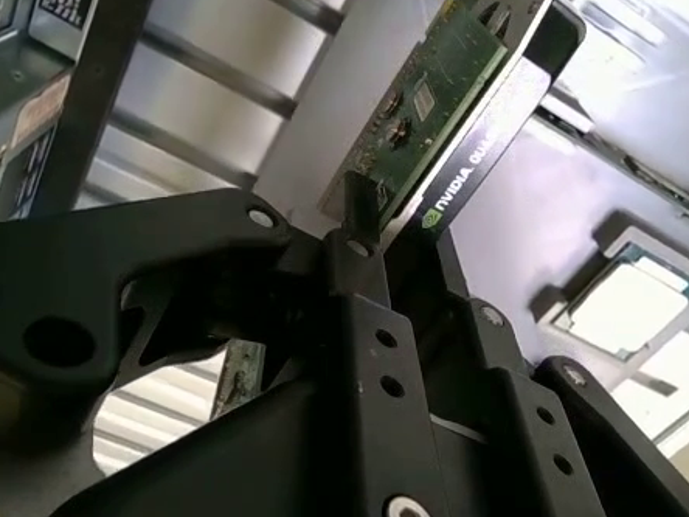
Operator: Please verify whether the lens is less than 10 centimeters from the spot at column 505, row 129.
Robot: no
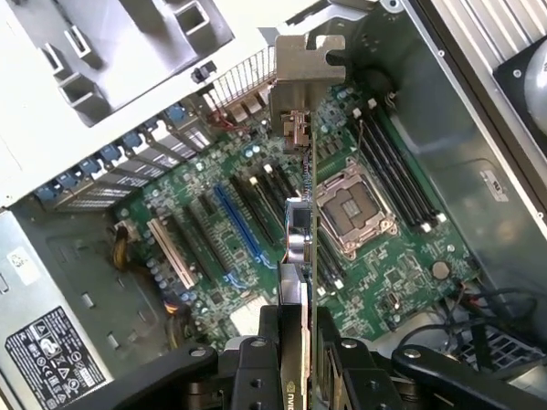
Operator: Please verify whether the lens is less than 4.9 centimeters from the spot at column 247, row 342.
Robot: no
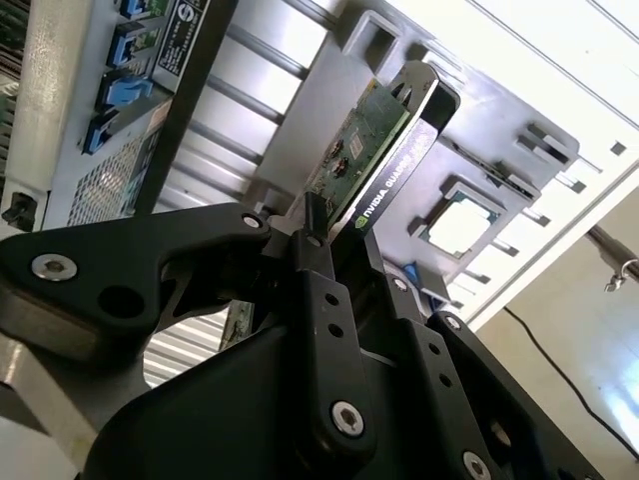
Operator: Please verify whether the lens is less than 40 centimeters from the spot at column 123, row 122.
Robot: yes
